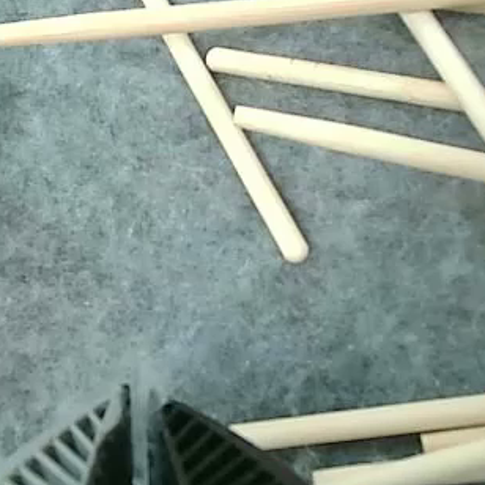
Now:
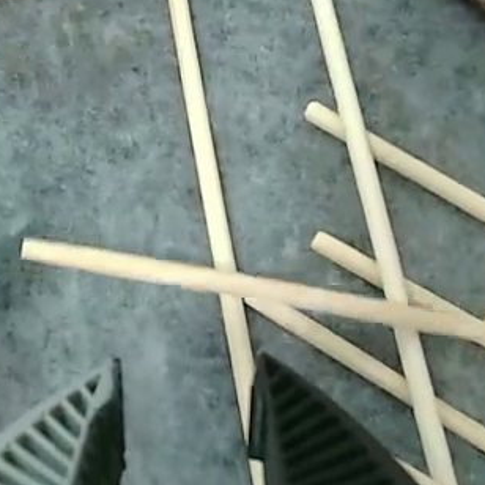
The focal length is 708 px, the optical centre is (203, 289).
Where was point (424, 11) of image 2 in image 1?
out of view
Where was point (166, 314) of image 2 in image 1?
[136, 112]
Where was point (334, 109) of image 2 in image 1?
out of view
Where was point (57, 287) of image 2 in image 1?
[22, 128]
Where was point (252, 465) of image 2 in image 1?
[270, 223]
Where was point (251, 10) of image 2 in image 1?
out of view
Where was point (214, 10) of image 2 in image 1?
out of view
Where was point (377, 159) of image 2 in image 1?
out of view
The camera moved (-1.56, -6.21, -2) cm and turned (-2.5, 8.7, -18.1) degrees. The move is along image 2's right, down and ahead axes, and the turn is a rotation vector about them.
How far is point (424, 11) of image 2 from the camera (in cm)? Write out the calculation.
Match in image 1: out of view, so can't triangulate
Depth ≈ 20.7 cm
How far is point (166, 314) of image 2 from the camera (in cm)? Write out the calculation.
Match in image 1: (136, 112)
Lens distortion: small
With the camera's turn undone = (136, 112) rotated by (2.5, -8.7, 18.1) degrees = (91, 46)
Parallax in y = 46 - 314 = -268 px
Pixels from centre = 46 - 289 = -243 px
Depth = (focal length * move down - pixels from centre * move ahead) / parallax = (708 * (-6.21) - (-243) * (-2)) / (-268) = (-4396.68 - 486) / (-268) = -4882.68 / (-268) = 18.2 cm
